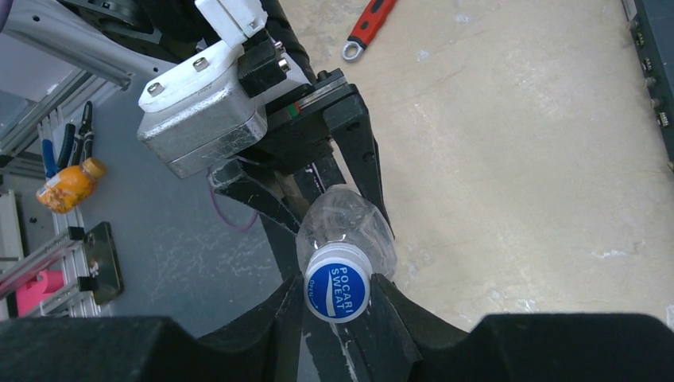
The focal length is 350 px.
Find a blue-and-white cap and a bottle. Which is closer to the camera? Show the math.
Blue-and-white cap: at (338, 274), depth: about 12.9 cm
Bottle: at (68, 187), depth: about 66.3 cm
Comparison: 12.9 < 66.3
Answer: blue-and-white cap
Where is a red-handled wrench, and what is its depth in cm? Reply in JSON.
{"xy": [363, 37], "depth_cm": 50.8}
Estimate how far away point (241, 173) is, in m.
0.182
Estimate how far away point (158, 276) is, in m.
0.611
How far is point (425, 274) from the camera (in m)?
0.441
